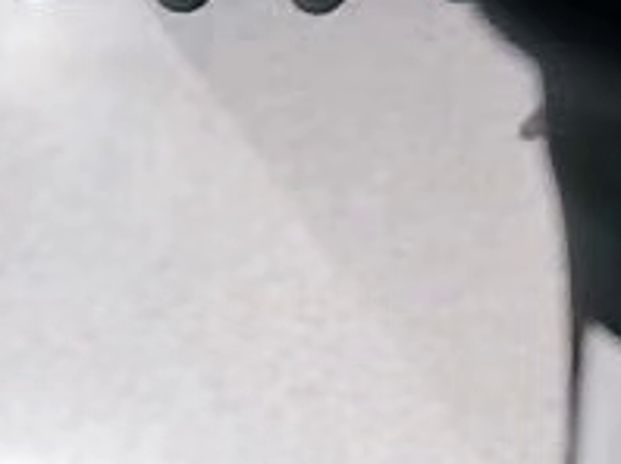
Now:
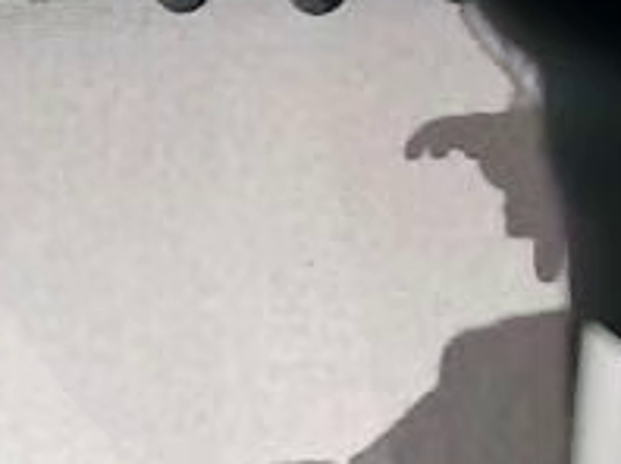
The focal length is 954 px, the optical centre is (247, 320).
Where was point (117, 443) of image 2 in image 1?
[462, 420]
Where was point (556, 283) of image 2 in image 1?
out of view
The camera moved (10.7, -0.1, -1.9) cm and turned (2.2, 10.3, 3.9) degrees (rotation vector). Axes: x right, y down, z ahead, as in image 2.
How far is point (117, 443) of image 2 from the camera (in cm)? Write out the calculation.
Same point in image 1: (462, 420)
Lens distortion: small
With the camera's turn undone = (462, 420) rotated by (-2.2, -10.3, -3.9) degrees = (295, 446)
Disparity in x = 295 − 117 = 178 px
Pixels from centre = 295 − 247 = 48 px
Depth = (focal length × move right − pixels from centre × move ahead) ÷ disparity = (954 × 10.7 − 48 × (-1.9)) ÷ 178 = (10207.8 − (-91.2)) ÷ 178 = 10299 ÷ 178 = 57.9 cm
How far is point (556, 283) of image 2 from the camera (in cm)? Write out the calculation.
Same point in image 1: out of view, so can't triangulate
Depth ≈ 63.6 cm
